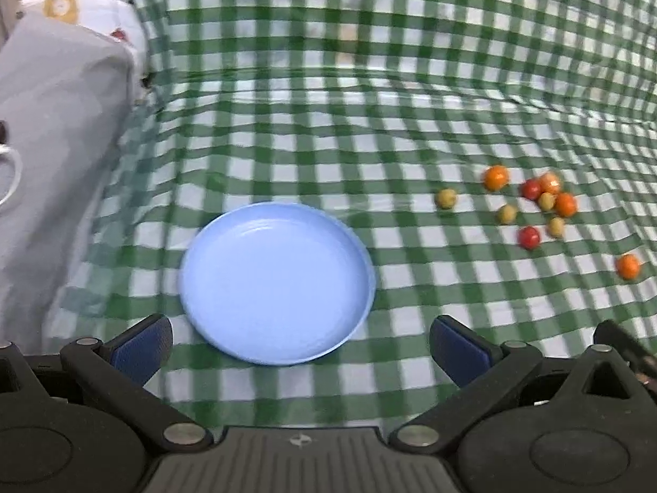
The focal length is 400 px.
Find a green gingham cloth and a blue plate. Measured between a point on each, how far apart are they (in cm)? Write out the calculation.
Green gingham cloth: at (360, 38), depth ≈ 65.8 cm
Blue plate: at (277, 284), depth ≈ 41.7 cm
Difference in the image plane ≈ 41.8 cm
Depth difference = 65.8 - 41.7 = 24.1 cm
Distance = sqrt(difference in the image plane^2 + depth difference^2) = sqrt(41.8^2 + 24.1^2) = 48.2 cm
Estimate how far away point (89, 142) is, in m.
0.434
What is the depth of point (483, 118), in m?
0.645
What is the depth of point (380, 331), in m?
0.390
